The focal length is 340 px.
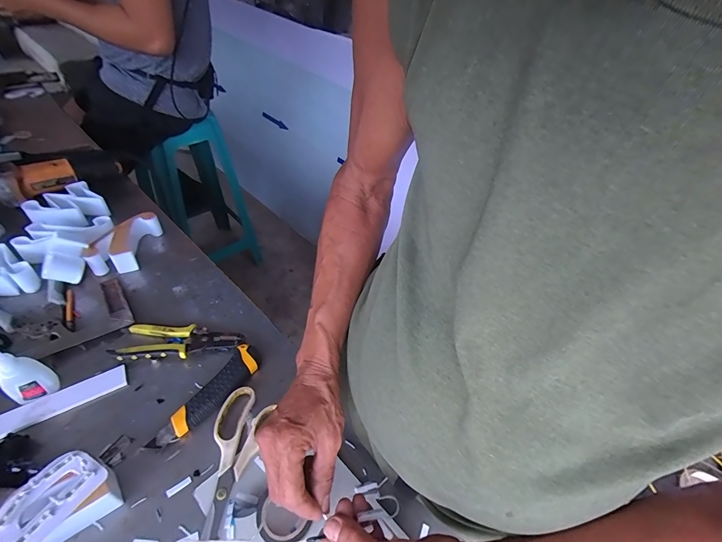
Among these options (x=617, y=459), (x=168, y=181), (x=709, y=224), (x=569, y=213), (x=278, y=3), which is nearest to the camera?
(x=709, y=224)

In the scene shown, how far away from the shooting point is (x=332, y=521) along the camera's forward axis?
0.308 meters

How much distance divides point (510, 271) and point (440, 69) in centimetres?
13.0

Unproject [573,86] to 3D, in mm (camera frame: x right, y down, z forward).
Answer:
(91, -79, 147)

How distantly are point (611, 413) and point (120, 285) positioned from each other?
65.5cm

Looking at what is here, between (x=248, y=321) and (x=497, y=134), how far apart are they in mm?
465

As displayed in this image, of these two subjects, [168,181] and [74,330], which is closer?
[74,330]

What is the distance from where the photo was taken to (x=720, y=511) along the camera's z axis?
23.7 centimetres

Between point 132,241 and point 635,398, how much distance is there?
2.410ft

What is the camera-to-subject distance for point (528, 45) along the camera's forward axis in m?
0.157

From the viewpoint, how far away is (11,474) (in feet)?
1.201

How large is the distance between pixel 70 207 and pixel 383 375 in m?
0.699

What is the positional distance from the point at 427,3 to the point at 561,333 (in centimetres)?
20.5

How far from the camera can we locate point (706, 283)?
14.5cm

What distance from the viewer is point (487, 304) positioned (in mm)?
213

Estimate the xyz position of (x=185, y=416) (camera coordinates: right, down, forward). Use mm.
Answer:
(-216, 179, 422)

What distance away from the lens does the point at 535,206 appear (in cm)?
17.6

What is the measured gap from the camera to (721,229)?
0.434ft

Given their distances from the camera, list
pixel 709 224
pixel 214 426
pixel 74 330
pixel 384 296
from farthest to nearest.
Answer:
pixel 74 330
pixel 214 426
pixel 384 296
pixel 709 224

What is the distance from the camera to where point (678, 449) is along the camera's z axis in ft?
0.692

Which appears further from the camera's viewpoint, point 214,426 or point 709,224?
point 214,426

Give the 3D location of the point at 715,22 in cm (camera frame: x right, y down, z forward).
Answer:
(11.6, -8.1, 11.2)

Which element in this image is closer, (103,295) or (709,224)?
(709,224)
